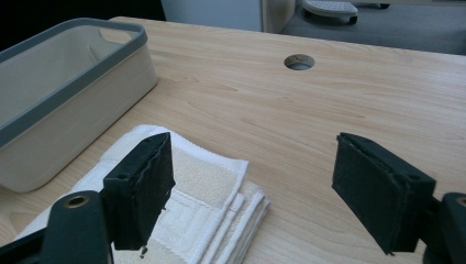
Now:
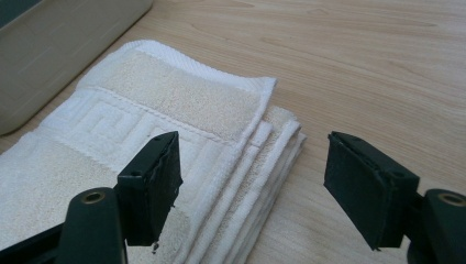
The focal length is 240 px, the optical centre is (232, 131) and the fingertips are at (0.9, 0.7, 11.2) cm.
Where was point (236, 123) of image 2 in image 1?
[220, 195]
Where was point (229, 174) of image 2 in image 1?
[214, 231]
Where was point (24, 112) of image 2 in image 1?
[51, 173]
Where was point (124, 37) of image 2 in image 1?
[134, 110]
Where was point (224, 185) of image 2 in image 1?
[211, 239]
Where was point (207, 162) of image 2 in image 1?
[199, 222]
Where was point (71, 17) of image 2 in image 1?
[97, 99]
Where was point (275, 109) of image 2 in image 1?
[247, 184]
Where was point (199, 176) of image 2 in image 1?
[194, 233]
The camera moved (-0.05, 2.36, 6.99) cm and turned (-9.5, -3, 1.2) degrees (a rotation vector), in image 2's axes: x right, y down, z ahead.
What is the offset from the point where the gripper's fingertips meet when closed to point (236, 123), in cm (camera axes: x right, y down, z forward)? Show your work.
In image 1: (220, 195)
Lens distortion: small
With the camera's turn undone = (220, 195) rotated by (9.5, 3, -1.2) degrees = (234, 154)
Shift in y = 154 − 123 = 31 px
Pixels from centre = 154 − 131 = 23 px
Depth = (focal length × move down − pixels from centre × move ahead) / shift = (240 × 2.36 − 23 × 6.99) / 31 = (566.4 − 160.77) / 31 = 405.63 / 31 = 13.1 cm
Right of the camera = (x − centre x) × depth / focal length = (236 − 232) × 13.1 / 240 = 0.2 cm
Down from the camera = (y − centre y) × depth / focal length = (123 − 131) × 13.1 / 240 = -0.4 cm
Offset = (right, down, depth) − fingertips = (0.2, -0.4, 13.1) − (0.9, 0.7, 11.2) = (-0.7, -1.1, 1.9) cm
Would closing now pinch that exact spot? no
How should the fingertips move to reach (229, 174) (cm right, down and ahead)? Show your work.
In image 1: (214, 231)
Lens distortion: small, but the point shifts too little to triangulate reliably
Depth ≈ 12.4 cm
Right of the camera = (x − centre x) × depth / focal length = (229 − 232) × 12.4 / 240 = -0.2 cm
Down from the camera = (y − centre y) × depth / focal length = (174 − 131) × 12.4 / 240 = 2.2 cm
Offset = (right, down, depth) − fingertips = (-0.2, 2.2, 12.4) − (0.9, 0.7, 11.2) = (-1.1, 1.5, 1.2) cm
Would closing now pinch that exact spot? no
